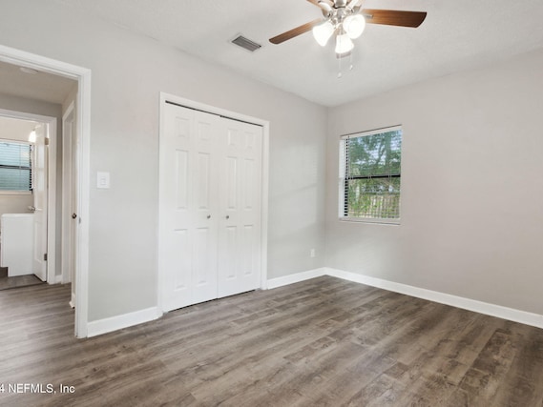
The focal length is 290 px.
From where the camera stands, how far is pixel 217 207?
326 cm

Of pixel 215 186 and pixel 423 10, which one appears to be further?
pixel 215 186

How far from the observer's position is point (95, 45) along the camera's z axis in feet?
7.84

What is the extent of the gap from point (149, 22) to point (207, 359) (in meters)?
2.75

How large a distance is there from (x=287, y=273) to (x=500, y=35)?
11.1ft

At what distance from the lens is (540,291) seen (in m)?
2.67

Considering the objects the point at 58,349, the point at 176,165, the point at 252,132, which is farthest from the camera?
the point at 252,132

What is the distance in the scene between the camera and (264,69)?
325 centimetres

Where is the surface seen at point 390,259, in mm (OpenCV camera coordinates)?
(1558, 736, 3712)

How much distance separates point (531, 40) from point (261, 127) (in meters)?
2.76

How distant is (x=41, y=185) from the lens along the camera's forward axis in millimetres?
4070

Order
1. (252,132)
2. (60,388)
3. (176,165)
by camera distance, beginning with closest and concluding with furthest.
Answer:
(60,388) → (176,165) → (252,132)

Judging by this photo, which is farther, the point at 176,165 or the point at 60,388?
the point at 176,165

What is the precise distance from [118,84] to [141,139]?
49cm

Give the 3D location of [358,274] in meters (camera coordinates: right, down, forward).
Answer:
(1.24, 1.02, 4.07)

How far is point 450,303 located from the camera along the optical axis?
3200 mm

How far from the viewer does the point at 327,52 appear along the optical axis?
287cm

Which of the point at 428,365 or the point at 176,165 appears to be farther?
the point at 176,165

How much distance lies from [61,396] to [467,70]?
445 cm

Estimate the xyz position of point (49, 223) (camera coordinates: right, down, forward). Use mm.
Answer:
(-2973, 269, 3858)

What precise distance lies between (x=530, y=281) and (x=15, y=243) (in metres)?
6.33

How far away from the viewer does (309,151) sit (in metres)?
4.26

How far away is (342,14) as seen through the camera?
185 cm
